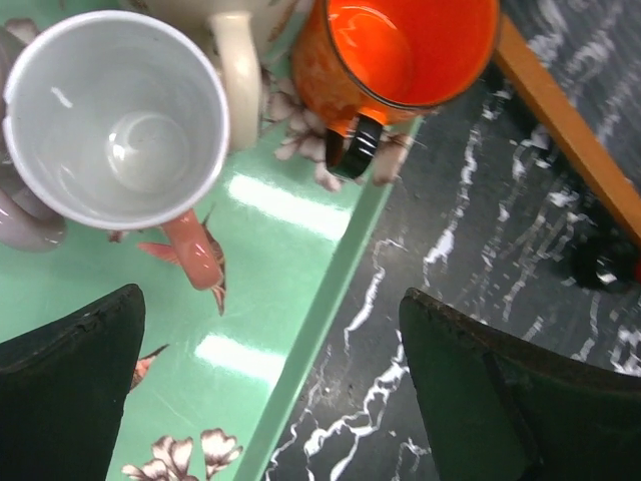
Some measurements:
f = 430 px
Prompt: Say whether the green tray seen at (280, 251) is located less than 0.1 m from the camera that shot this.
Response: no

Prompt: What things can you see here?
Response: I can see several mugs on a green tray with a floral pattern, a dark surface with white veins, a long orange-brown bar, and two dark gripper fingers.

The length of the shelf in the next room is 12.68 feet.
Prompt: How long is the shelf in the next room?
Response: The shelf in the next room is 12.68 feet long.

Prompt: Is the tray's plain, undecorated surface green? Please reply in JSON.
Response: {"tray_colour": "green", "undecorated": false, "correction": "The tray is green, but it is decorated with flowers and other printed designs."}

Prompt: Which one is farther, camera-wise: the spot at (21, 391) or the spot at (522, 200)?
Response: spot at (522, 200)

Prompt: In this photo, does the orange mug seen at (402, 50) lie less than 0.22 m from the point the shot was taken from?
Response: no

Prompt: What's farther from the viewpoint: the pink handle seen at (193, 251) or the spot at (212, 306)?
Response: spot at (212, 306)

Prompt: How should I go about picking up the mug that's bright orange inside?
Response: Grip it gently by its handle or rim and lift it straight up, taking care not to knock the mugs beside it.

